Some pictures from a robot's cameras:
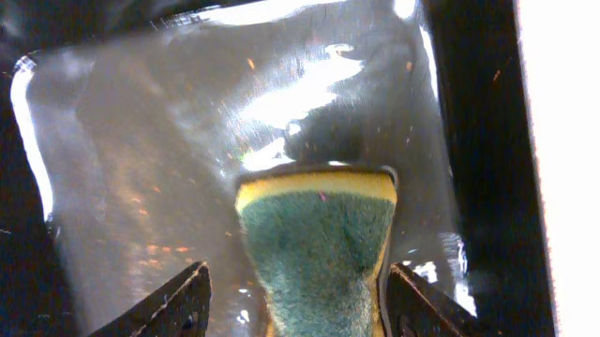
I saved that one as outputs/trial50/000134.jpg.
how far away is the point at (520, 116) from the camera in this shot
approximately 3.4 inches
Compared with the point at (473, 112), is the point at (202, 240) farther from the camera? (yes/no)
yes
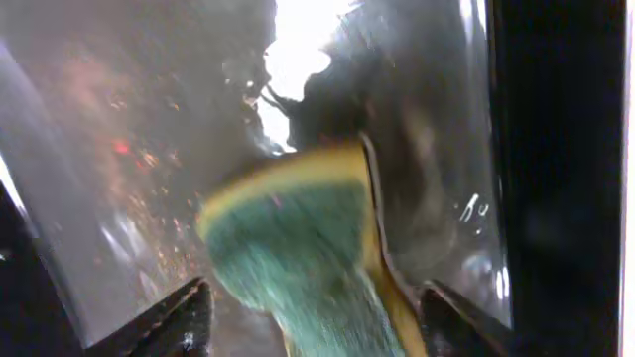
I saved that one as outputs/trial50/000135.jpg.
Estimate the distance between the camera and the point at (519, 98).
approximately 3.7 inches
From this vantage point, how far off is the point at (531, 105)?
approximately 3.5 inches
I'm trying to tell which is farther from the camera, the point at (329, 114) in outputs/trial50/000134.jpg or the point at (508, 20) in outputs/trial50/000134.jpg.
the point at (329, 114) in outputs/trial50/000134.jpg
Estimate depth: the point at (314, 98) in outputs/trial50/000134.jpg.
approximately 4.9 inches
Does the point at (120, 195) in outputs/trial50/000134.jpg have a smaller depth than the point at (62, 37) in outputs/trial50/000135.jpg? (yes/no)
no
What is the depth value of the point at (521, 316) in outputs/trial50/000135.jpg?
approximately 4.6 inches
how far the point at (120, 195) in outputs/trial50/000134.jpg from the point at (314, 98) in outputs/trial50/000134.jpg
approximately 3.7 inches
